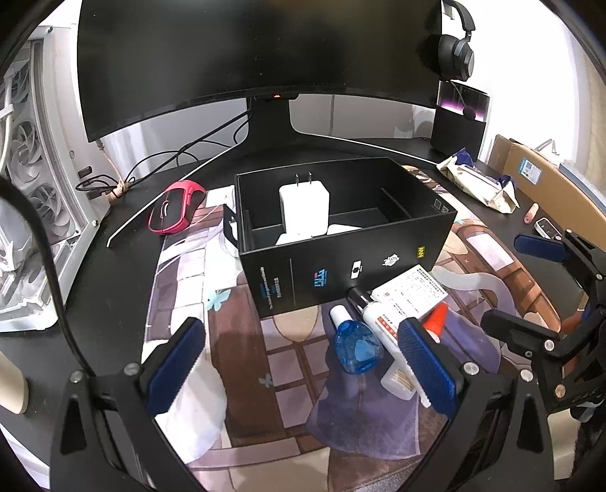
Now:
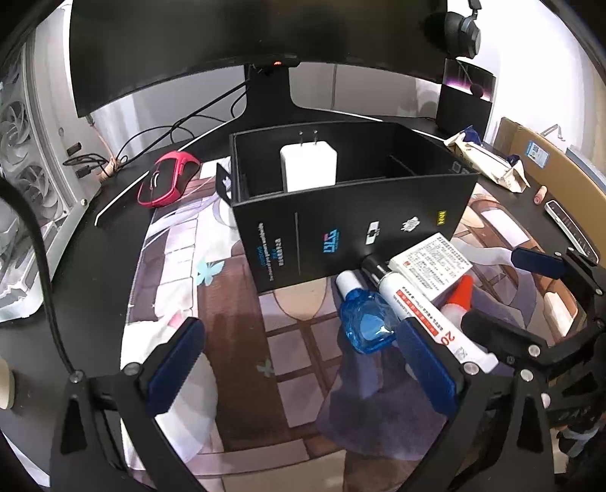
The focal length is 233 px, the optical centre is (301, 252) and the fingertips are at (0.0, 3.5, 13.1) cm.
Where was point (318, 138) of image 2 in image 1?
[313, 178]
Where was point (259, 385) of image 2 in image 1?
[260, 394]
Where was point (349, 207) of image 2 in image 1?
[337, 250]
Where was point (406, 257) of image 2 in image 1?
[387, 289]
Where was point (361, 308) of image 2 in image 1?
[350, 336]
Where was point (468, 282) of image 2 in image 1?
[443, 309]
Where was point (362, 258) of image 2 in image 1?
[348, 290]
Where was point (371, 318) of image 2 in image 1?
[362, 345]
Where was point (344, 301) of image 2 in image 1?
[337, 330]
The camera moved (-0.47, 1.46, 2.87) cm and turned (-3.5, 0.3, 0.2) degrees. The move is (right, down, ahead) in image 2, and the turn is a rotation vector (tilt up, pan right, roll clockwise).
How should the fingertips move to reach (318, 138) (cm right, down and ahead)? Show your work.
In image 1: (313, 178)
Lens distortion: too large to triangulate
Estimated depth ~ 20.2 cm
Right of the camera ~ 1.6 cm
Down from the camera ~ -10.8 cm
From the fingertips = (right, down, depth) - fingertips = (1.6, -10.8, 20.2) - (0.0, 3.5, 13.1) = (1.6, -14.3, 7.1) cm
If I closed now, would that point be between the fingertips? no
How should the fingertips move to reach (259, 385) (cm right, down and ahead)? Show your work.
In image 1: (260, 394)
Lens distortion: too large to triangulate
Estimated depth ~ 11.4 cm
Right of the camera ~ -2.4 cm
Down from the camera ~ 7.5 cm
From the fingertips = (right, down, depth) - fingertips = (-2.4, 7.5, 11.4) - (0.0, 3.5, 13.1) = (-2.4, 4.0, -1.7) cm
If I closed now, would that point be between the fingertips? no
